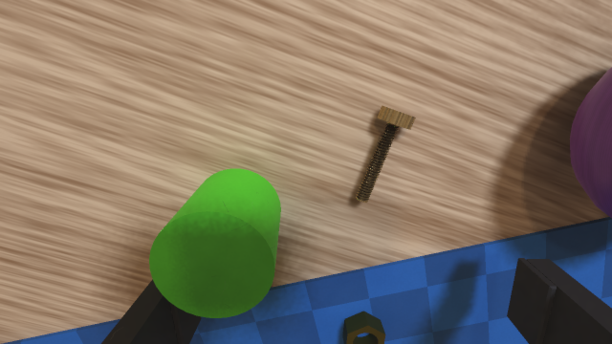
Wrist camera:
Would you say the nut seen at (361, 326) is less than 6 cm from the gripper's fingertips?
Answer: yep
is the gripper right of the bolt seen at (382, 148)
Answer: nope
In the left-right direction, how far is the cylinder seen at (220, 247) from the fingers in centimetres? Round it. Use signs: + is left.
Answer: +4
What left-right shift would put the TCP in line with point (251, 12) in centimetres? Round it. Count left as positive.
Answer: +3
Relative to the gripper's current aim, how far over and up or down is point (507, 11) in centimetres? Round it. Count left and up as positive.
Answer: (-5, +9)
What's the distance from the claw tips to point (291, 304) in centimetres? Round it.
Answer: 4
